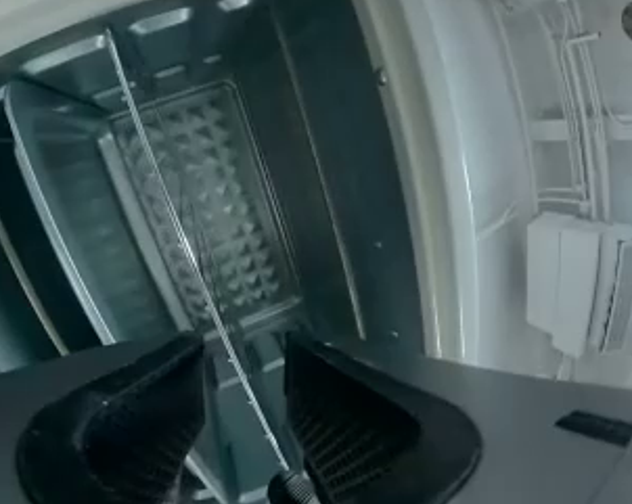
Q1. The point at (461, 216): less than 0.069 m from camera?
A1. no

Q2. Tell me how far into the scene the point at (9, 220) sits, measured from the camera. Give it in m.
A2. 0.13 m

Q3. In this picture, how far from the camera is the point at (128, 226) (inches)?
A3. 12 in

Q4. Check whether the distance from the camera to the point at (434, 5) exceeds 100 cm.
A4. yes

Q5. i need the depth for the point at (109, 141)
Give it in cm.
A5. 26 cm

